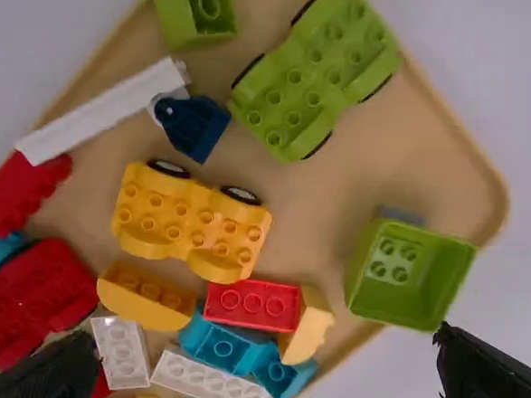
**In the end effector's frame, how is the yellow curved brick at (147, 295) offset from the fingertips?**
Left by 7.9cm, down by 7.5cm, forward by 11.8cm

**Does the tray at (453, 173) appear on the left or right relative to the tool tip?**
Right

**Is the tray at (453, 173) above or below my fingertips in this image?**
Above

